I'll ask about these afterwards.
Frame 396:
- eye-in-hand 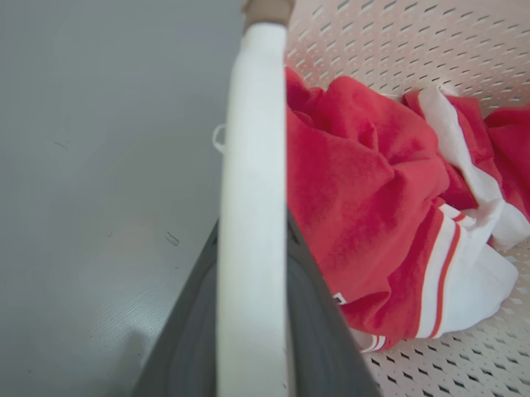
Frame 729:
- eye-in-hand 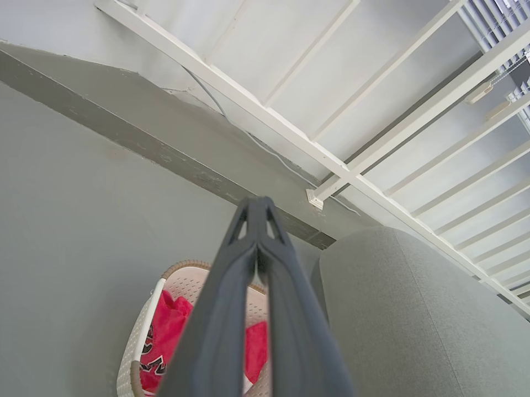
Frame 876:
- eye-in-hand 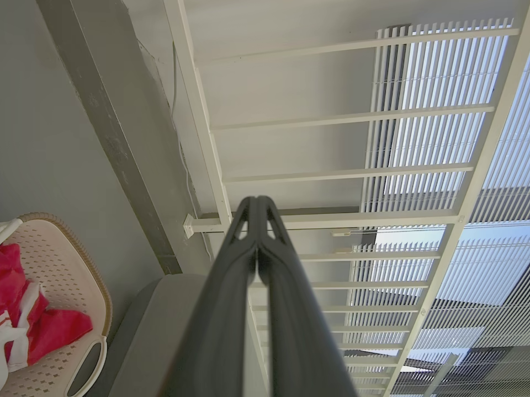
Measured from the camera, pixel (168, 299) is 26.5 inches away.
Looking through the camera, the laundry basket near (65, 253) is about 16.3 inches away.
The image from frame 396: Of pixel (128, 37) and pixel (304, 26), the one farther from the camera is pixel (128, 37).
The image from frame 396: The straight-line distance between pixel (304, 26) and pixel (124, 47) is 4.8 inches.
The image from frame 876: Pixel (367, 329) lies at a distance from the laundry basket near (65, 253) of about 53.0 inches.
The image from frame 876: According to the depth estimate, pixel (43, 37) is 19.1 inches from the camera.
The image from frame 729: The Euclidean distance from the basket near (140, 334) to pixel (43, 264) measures 9.0 inches.
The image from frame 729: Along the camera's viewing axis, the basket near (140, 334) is 12.6 inches out.
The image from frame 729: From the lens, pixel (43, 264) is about 15.9 inches away.
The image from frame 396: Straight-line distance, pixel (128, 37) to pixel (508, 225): 10.5 inches.
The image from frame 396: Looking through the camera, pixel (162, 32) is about 6.7 inches away.
